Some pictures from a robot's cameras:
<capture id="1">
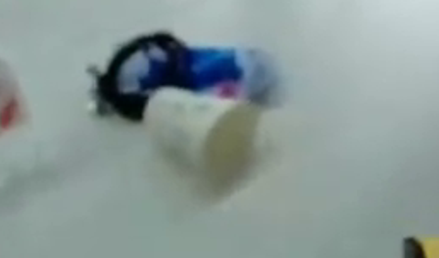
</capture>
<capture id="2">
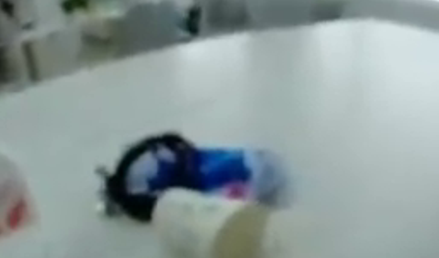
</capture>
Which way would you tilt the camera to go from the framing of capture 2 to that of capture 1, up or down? down
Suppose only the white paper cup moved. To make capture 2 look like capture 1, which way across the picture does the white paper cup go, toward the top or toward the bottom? toward the top
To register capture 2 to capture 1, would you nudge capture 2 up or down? up
